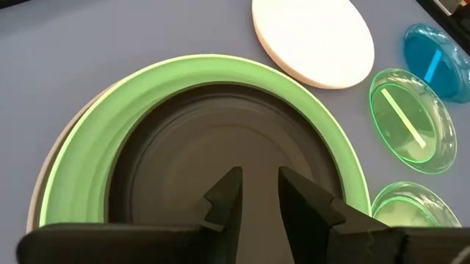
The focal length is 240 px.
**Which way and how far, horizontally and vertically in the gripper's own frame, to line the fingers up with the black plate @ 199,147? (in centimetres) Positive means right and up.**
(-4.4, -2.9)

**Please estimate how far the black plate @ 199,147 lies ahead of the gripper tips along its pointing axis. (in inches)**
4.0

